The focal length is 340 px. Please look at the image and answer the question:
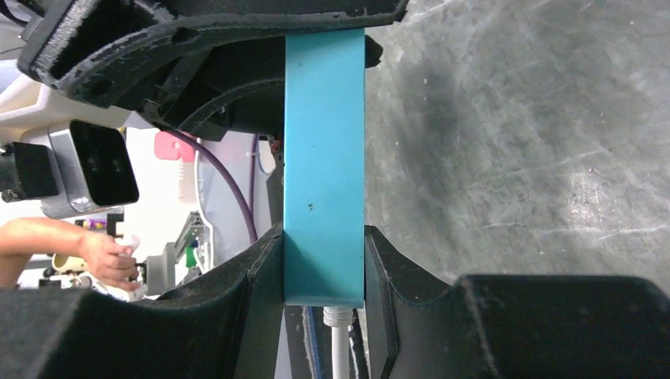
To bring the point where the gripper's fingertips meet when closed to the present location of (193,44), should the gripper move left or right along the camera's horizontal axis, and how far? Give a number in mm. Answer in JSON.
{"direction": "left", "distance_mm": 47}

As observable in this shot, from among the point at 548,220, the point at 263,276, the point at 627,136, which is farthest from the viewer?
the point at 548,220

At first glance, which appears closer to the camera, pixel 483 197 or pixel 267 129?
pixel 483 197

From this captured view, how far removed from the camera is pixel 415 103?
22.2 cm

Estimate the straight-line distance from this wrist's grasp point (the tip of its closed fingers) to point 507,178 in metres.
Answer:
0.092

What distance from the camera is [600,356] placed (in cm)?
2.9

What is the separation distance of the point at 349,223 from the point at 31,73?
0.384 ft

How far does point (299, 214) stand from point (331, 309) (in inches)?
1.63

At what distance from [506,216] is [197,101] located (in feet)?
0.553

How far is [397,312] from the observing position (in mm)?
65

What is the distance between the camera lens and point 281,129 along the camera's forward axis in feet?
1.187

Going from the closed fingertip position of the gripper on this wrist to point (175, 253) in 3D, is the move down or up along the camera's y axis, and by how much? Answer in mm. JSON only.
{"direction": "down", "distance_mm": 160}

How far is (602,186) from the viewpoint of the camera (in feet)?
0.438

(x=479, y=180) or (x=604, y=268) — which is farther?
(x=479, y=180)

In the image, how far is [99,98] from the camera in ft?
0.378

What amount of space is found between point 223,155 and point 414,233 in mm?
433

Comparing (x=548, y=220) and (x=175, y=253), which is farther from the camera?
(x=175, y=253)

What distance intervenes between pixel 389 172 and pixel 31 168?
0.627 feet

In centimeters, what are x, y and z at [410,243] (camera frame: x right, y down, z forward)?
(4.5, 3.6, 22.1)

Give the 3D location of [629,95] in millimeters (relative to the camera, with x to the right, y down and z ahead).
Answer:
(109, -35, 128)

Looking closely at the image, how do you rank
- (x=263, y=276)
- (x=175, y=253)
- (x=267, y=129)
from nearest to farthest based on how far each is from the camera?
(x=263, y=276) → (x=267, y=129) → (x=175, y=253)

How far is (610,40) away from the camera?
133mm

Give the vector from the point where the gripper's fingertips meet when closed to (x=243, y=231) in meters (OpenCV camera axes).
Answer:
(-0.138, 0.046, 0.355)

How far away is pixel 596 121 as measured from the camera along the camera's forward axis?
0.136 metres

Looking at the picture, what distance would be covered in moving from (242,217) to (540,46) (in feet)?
1.456

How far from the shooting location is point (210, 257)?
2.025ft

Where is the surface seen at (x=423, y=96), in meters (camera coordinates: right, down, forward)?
(0.052, -0.058, 0.216)
